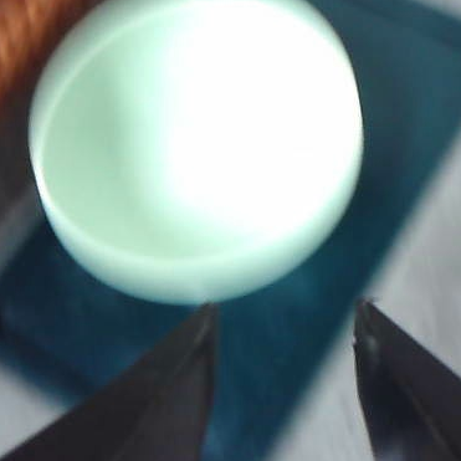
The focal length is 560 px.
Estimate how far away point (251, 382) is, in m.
0.247
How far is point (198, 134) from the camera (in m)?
0.264
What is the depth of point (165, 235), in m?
0.240
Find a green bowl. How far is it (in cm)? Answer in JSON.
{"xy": [196, 117], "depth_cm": 26.4}
